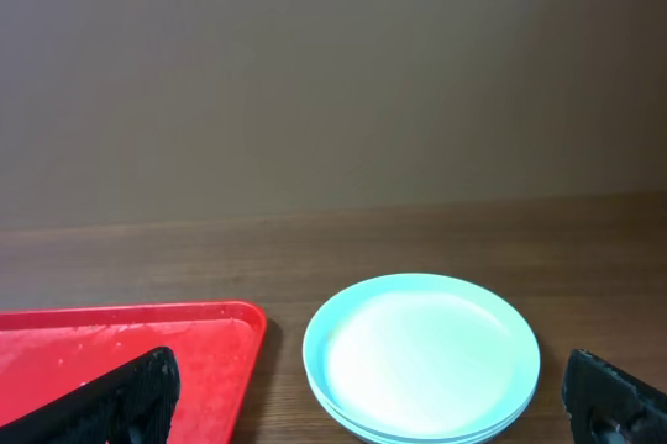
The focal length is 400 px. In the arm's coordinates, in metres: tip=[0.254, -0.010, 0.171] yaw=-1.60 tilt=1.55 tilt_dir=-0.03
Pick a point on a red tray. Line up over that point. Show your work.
Red tray: pixel (48, 349)
Spot straight below the gripper: below the image
Gap right in the image ≈ -0.315 m
Gap up in the image ≈ 0.210 m
Image right, in the arm's axes = (cos(yaw), sin(yaw)) = (cos(-1.60), sin(-1.60)) = (-0.029, -1.000)
Image up, in the arm's axes = (-sin(yaw), cos(yaw)) = (1.000, -0.029)
Move = gap right × image right + gap up × image up = -0.315 × (-0.029, -1.000) + 0.210 × (1.000, -0.029) = (0.219, 0.309) m
Target = tip + move = (0.254, -0.010) + (0.219, 0.309) = (0.473, 0.299) m
Distance to move = √(0.219² + 0.309²) = 0.379 m
Lined up before the move (within 0.02 m)? 0.379 ≥ 0.02, so no
